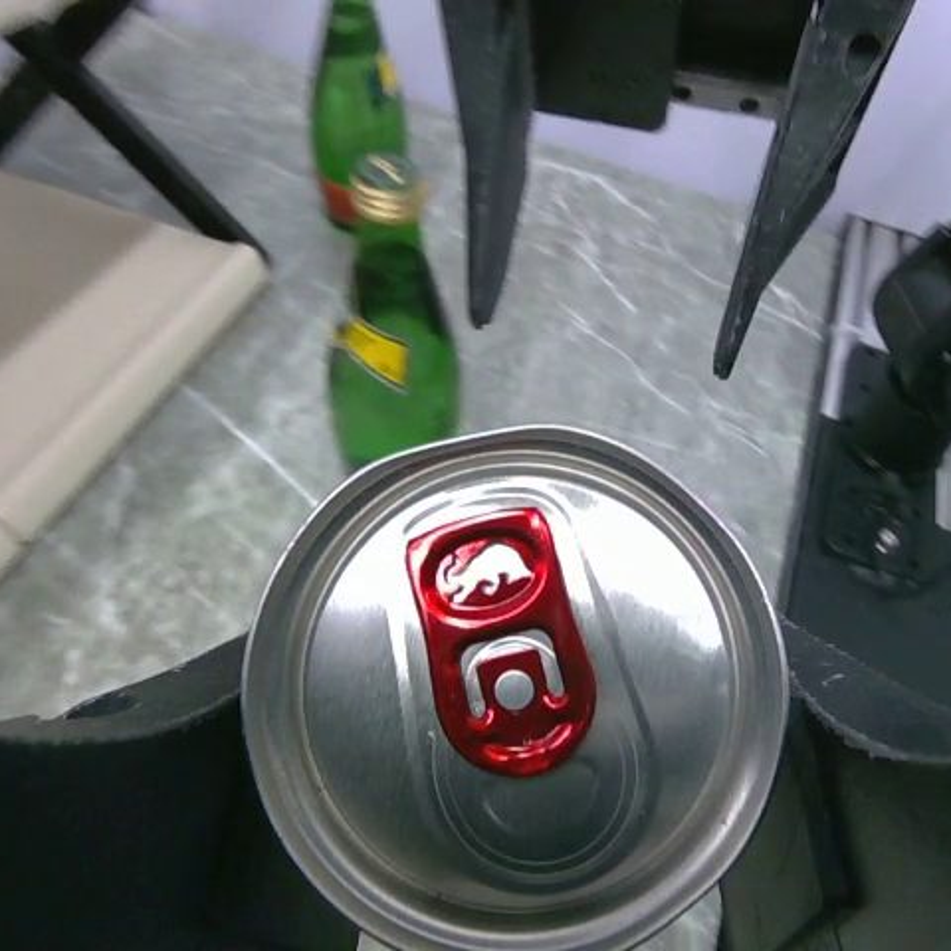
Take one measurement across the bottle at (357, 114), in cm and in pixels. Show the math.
Real size ≈ 6.0 cm
Edges: (312, 114), (405, 114)
Size in the image = 405 - 312 = 93 px
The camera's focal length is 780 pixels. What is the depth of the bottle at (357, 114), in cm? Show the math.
Distance from the camera = focal length * real size / size in the image = 780 * 6.0 / 93 = 50.3 cm
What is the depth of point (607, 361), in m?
0.53
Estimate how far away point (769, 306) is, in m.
0.60
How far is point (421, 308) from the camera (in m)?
0.34
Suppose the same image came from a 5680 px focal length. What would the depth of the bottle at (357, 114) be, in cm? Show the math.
Distance from the camera = focal length * real size / size in the image = 5680 * 6.0 / 93 = 366.5 cm
